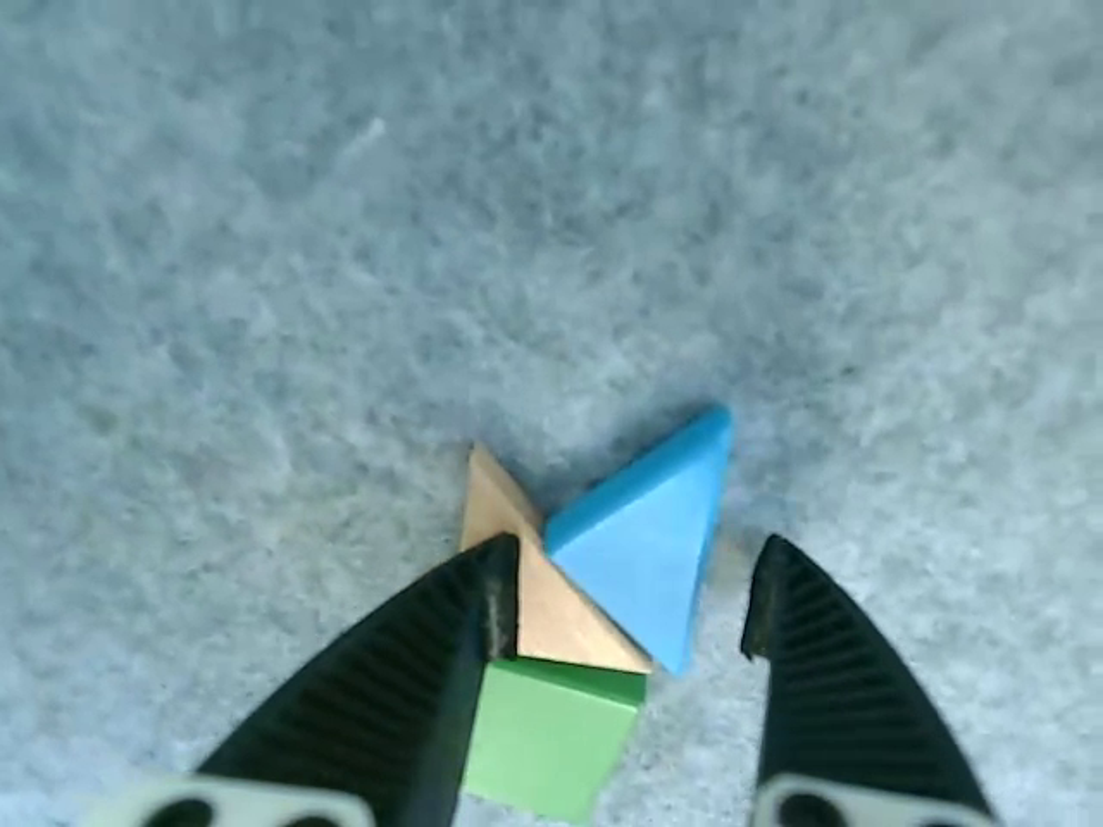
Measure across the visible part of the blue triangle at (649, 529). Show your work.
True span ~ 2.4 cm
Edges: (557, 512), (711, 542)
Span in pixels = sqrt((711 - 557)**2 + (542 - 512)**2) = 157 px
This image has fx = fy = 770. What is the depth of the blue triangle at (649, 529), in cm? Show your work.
Distance from the camera = focal length * true span / span in pixels = 770 * 2.4 / 157 = 11.8 cm
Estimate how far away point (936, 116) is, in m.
0.093
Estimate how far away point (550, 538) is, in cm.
11.8
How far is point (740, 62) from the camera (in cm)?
9.2
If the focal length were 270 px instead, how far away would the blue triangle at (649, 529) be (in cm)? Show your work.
Distance from the camera = focal length * true span / span in pixels = 270 * 2.4 / 157 = 4.1 cm
